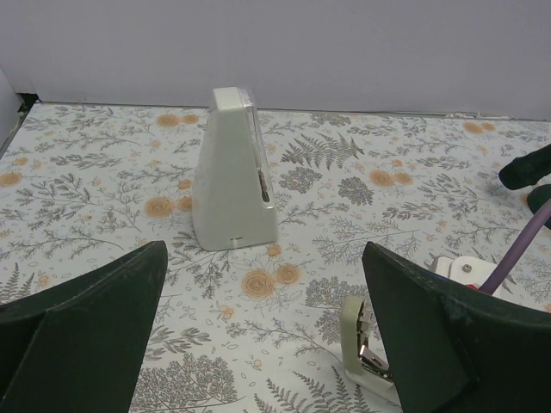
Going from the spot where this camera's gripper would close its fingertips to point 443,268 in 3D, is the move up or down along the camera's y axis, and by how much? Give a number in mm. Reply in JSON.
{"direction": "down", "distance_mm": 23}

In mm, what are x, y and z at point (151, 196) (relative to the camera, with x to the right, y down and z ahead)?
(-170, -19, 490)

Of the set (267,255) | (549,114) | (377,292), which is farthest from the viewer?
(549,114)

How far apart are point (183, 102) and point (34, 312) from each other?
2.098ft

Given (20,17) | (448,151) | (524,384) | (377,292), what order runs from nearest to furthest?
(524,384) → (377,292) → (20,17) → (448,151)

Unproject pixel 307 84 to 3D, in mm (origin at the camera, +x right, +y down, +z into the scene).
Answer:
(76, -243, 656)

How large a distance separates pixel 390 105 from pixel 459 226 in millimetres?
316

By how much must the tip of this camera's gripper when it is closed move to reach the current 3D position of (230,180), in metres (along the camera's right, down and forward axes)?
(-0.040, -0.050, 0.218)

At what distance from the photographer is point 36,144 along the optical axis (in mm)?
534

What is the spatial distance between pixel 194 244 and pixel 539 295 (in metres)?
0.468

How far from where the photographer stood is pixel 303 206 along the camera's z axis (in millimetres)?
507

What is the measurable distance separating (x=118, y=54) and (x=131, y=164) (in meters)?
0.209

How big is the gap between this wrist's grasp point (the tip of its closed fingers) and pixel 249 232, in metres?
0.282

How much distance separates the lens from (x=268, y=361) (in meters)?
0.362

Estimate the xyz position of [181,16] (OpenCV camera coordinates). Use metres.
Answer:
(-0.142, -0.314, 0.544)

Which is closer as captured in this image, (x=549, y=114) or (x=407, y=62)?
(x=407, y=62)

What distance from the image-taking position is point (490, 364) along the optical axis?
0.216 ft

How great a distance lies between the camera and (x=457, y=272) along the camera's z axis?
23.3 centimetres

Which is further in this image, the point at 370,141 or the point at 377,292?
the point at 370,141

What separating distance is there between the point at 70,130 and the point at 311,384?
537mm

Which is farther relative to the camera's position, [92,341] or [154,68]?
[154,68]

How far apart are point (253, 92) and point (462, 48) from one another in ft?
1.325

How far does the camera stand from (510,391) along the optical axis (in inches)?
2.49

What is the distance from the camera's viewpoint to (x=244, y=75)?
0.628 meters

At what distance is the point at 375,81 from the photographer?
0.664 meters

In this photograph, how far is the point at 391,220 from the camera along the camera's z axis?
508mm

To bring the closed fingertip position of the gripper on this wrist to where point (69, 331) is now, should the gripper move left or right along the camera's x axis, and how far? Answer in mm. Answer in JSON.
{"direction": "left", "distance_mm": 45}
